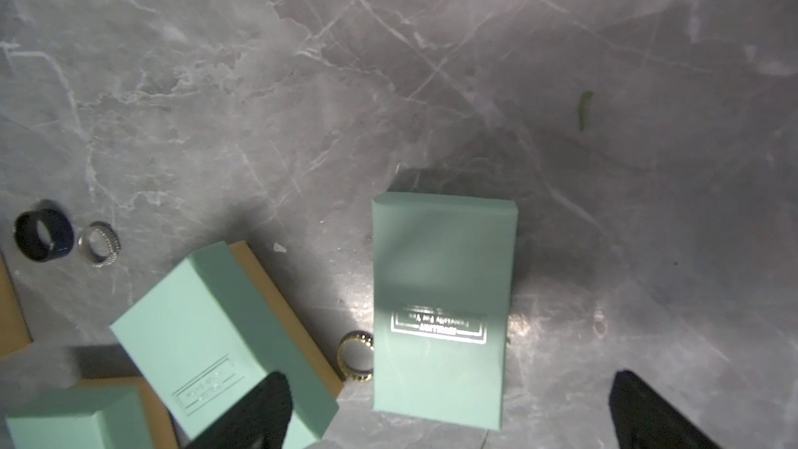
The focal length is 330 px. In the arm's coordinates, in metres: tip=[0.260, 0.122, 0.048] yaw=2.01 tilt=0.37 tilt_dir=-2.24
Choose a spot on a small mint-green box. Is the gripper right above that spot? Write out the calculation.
Small mint-green box: at (202, 336)
Spot straight below the gripper: (453, 347)
Offset right in the picture ≈ -0.092 m
Offset up in the picture ≈ 0.001 m
Picture right, in the arm's axes = (cos(yaw), sin(yaw)) = (cos(2.01), sin(2.01)) = (-0.425, 0.905)
Picture up, in the arm's axes = (-sin(yaw), cos(yaw)) = (-0.905, -0.425)
Move = offset right × picture right + offset up × picture up = -0.092 × (-0.425, 0.905) + 0.001 × (-0.905, -0.425) = (0.038, -0.084) m
Target = tip + move = (0.260, 0.122) + (0.038, -0.084) = (0.298, 0.038) m
Distance to move = √(0.038² + (-0.084)²) = 0.092 m
Lined up (within 0.02 m)? 0.092 ≥ 0.02, so no
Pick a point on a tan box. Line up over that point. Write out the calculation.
Tan box: at (161, 444)
Spot straight below the gripper: (453, 347)
Offset right in the picture ≈ -0.146 m
Offset up in the picture ≈ -0.068 m
Picture right, in the arm's axes = (cos(yaw), sin(yaw)) = (cos(2.01), sin(2.01)) = (-0.425, 0.905)
Picture up, in the arm's axes = (-sin(yaw), cos(yaw)) = (-0.905, -0.425)
Move = offset right × picture right + offset up × picture up = -0.146 × (-0.425, 0.905) + (-0.068) × (-0.905, -0.425) = (0.124, -0.103) m
Target = tip + move = (0.260, 0.122) + (0.124, -0.103) = (0.384, 0.019) m
Distance to move = √(0.124² + (-0.103)²) = 0.161 m
Already lined up (within 0.02 m)? 0.161 ≥ 0.02, so no
